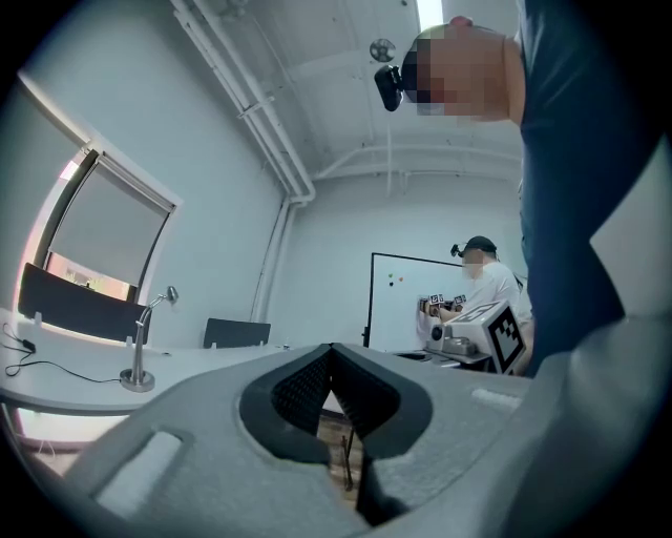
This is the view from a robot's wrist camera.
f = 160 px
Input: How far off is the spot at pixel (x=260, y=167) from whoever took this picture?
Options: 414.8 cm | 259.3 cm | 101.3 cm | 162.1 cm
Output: 162.1 cm
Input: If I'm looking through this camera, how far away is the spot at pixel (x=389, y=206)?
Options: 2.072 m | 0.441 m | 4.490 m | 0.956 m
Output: 2.072 m
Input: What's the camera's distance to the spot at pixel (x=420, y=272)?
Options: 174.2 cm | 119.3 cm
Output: 119.3 cm
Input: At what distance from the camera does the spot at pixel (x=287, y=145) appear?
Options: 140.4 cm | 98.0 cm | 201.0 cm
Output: 140.4 cm
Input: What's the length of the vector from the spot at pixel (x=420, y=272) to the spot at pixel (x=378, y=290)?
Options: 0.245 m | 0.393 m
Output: 0.393 m
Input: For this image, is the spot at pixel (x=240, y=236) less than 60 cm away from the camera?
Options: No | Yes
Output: No
